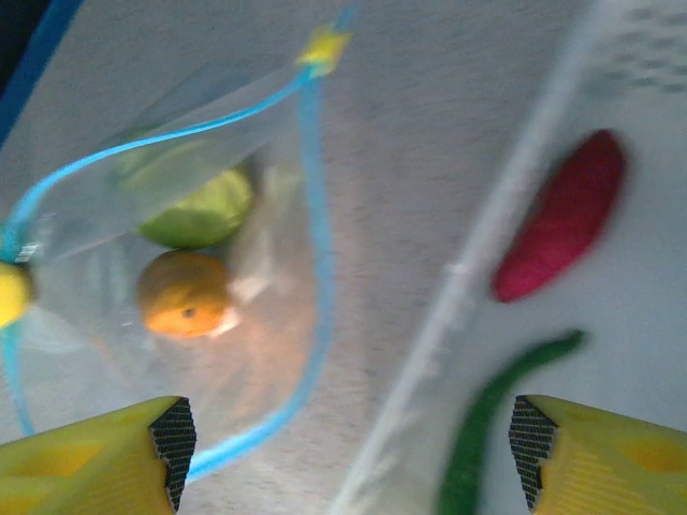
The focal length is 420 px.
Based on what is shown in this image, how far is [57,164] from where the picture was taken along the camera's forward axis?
450 millimetres

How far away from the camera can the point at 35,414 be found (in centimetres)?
38.4

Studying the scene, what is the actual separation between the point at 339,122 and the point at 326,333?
165 mm

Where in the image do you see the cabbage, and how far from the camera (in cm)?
(199, 209), 30.2 cm

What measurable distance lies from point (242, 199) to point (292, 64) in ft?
0.448

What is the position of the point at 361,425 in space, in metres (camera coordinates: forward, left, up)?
(0.278, -0.011, -0.109)

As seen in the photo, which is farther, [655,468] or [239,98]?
[239,98]

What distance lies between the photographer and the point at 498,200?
0.909ft

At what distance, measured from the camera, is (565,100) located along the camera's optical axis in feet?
0.899

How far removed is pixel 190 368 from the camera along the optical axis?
33.4 cm

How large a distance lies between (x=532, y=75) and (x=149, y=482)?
31.6cm

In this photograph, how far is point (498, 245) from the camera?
0.889 ft

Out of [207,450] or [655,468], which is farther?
[207,450]

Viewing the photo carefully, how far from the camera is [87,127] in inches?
17.57

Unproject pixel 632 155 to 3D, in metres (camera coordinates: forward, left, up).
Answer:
(0.251, -0.173, 0.064)

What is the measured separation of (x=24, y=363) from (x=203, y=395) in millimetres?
216

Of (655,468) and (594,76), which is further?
(594,76)

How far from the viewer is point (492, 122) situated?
29.0 centimetres
